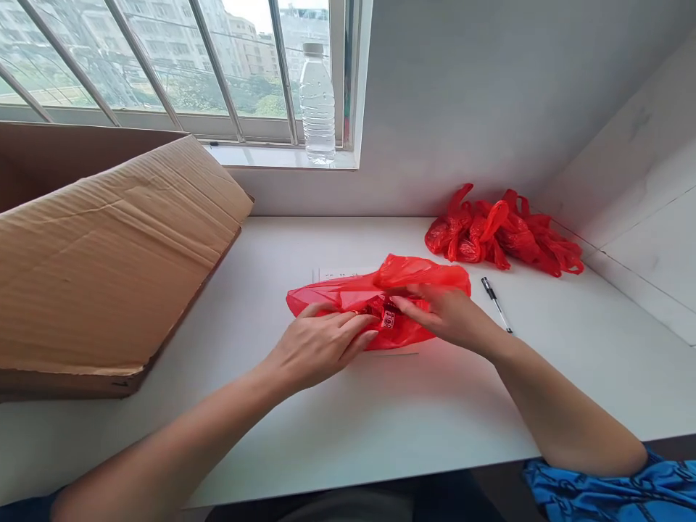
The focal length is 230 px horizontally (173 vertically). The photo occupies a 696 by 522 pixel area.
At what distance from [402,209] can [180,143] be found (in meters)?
0.47

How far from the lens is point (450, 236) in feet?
1.67

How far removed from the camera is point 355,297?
1.278 ft

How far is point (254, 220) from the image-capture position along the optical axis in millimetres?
566

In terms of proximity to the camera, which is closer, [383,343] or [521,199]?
[383,343]

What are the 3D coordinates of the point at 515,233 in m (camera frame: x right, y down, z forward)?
(0.373, -0.080, 0.483)

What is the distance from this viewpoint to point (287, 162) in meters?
0.63

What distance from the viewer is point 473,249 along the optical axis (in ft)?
1.57

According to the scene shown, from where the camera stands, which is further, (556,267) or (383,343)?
(556,267)

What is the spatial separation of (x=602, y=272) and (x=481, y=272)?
29.0cm

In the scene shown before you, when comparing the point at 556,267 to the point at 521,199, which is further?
the point at 521,199

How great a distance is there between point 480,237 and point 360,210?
29.8 centimetres

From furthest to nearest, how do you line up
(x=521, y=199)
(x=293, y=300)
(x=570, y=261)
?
(x=521, y=199) > (x=570, y=261) > (x=293, y=300)

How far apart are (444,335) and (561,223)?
597 mm

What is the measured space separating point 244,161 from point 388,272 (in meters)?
0.62

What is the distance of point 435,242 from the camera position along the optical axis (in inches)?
20.07

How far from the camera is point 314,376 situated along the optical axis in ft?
0.75

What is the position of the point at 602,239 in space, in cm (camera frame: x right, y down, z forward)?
(57.5, -6.5, 47.6)

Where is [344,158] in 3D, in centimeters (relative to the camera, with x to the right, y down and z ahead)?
(-0.8, -32.3, 54.6)

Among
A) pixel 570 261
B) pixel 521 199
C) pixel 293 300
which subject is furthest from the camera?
pixel 521 199

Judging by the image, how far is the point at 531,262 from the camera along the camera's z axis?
475 mm

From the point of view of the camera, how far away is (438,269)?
236mm

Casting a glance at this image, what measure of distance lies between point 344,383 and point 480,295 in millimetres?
309
